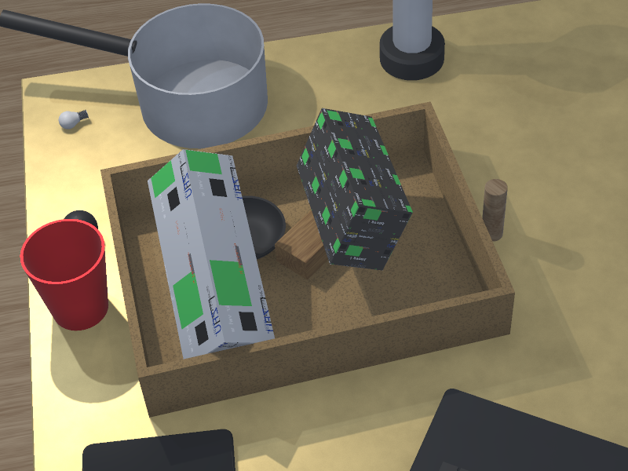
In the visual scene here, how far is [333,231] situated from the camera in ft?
4.444

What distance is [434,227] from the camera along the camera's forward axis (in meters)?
1.470

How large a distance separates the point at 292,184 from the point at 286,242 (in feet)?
0.403

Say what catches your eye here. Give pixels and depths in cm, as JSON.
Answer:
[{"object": "pot", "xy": [183, 65], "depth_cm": 167.2}, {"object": "cylinder", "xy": [494, 207], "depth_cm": 141.0}]

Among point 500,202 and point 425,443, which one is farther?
point 500,202

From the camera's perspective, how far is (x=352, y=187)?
132.4 centimetres

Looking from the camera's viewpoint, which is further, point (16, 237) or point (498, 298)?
point (16, 237)

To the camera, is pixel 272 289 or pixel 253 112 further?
pixel 253 112

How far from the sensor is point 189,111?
60.02 inches

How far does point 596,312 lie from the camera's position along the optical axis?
138.3cm

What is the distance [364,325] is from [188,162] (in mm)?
257

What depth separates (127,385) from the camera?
4.431ft

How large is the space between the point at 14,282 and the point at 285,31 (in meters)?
0.875

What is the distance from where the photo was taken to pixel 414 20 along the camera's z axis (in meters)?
1.579

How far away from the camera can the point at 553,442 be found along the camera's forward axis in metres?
1.267

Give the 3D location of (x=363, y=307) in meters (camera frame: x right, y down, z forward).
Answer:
(0.055, 0.080, 1.400)

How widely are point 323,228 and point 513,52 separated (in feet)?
1.467

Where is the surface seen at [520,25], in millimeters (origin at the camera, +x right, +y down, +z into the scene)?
(280, -284, 1698)
